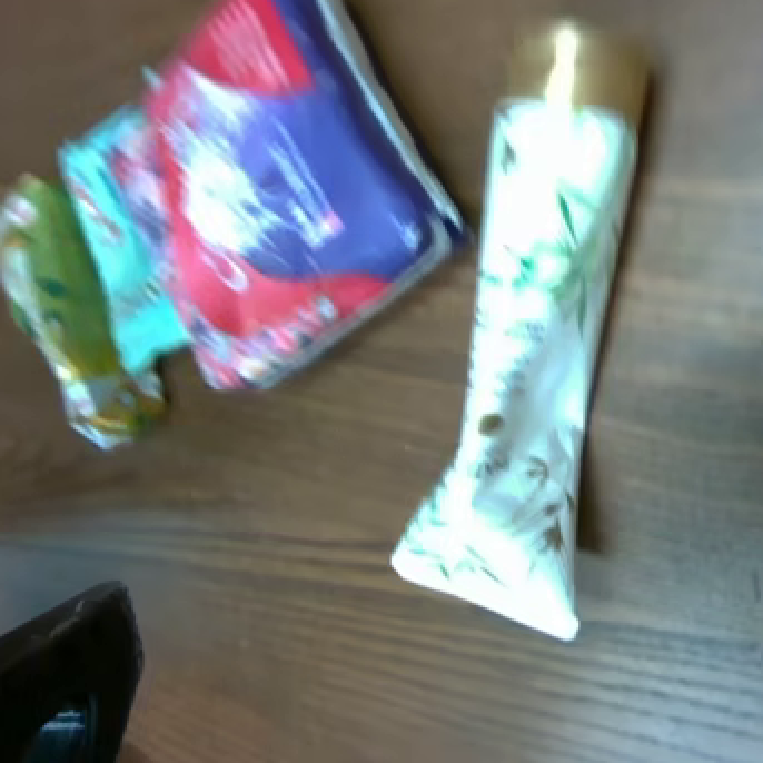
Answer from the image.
(1) The gripper should point straight at the round gold cap. How far must it move in each in-plane direction in m?
Solution: Right 0.033m; up 0.061m.
(2) Does the green packet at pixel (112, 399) appear on the right-hand side relative to the gripper?
Solution: No.
(3) How far to go forward till I'm level with the green packet in m?
Solution: 0.253m.
